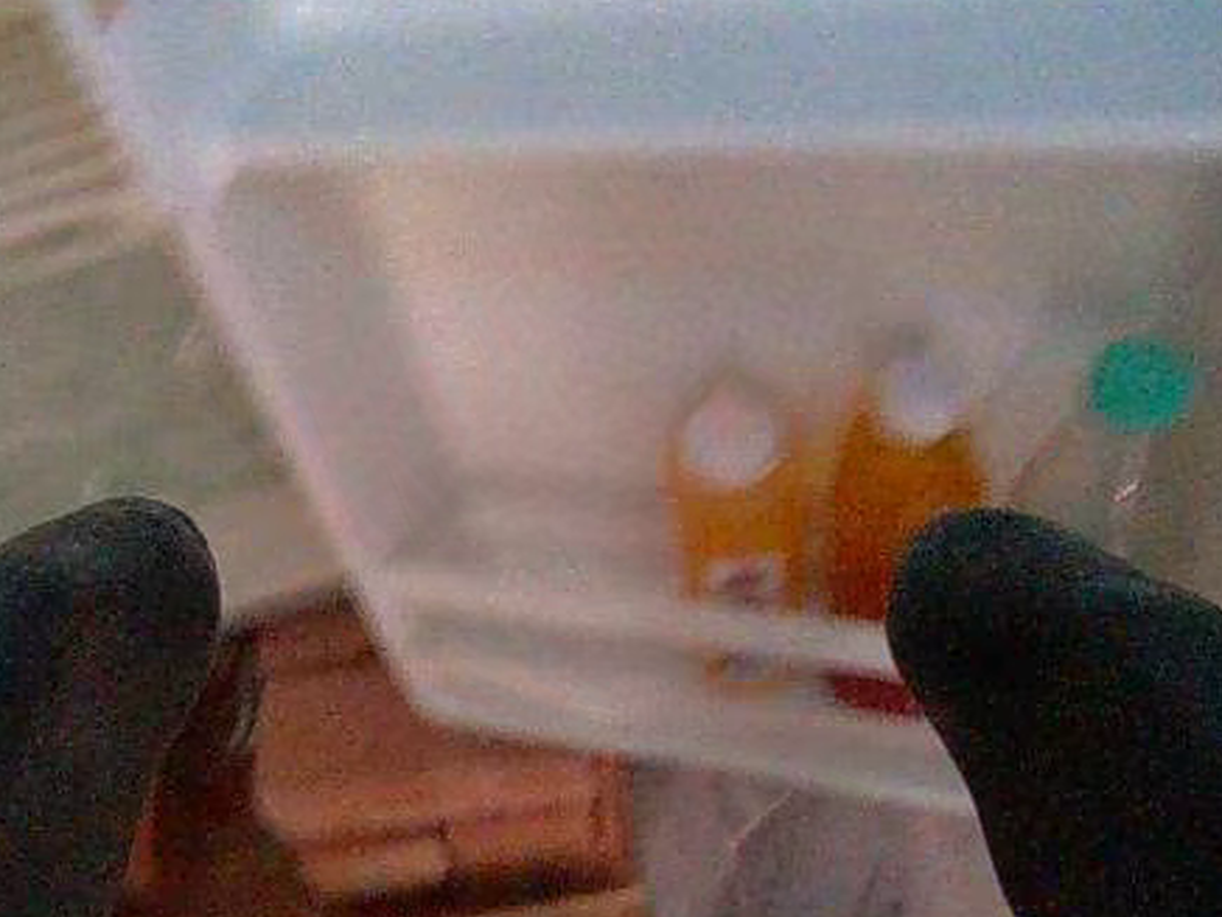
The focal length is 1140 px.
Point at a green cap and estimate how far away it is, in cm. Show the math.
Location: (1144, 382)
Opposite edges: (1142, 340), (1142, 430)
Size in the image = 430 - 340 = 90 px
Real size ~ 2.8 cm
Depth = focal length * real size / size in the image = 1140 * 2.8 / 90 = 35.5 cm
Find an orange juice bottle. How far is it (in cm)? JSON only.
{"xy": [735, 475], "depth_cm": 43.3}
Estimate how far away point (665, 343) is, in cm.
42.9
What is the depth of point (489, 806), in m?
0.71
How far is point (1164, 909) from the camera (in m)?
0.07
